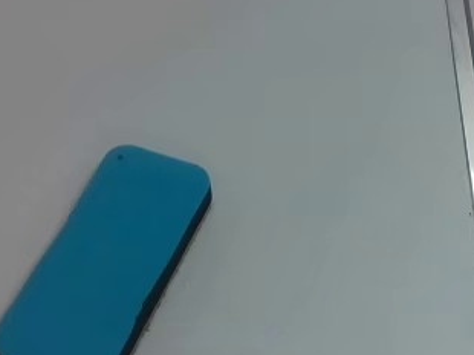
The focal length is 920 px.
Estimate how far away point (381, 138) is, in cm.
45.4
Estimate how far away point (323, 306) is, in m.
0.392
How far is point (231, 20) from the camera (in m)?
0.501
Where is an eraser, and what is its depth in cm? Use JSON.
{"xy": [104, 268], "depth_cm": 37.7}
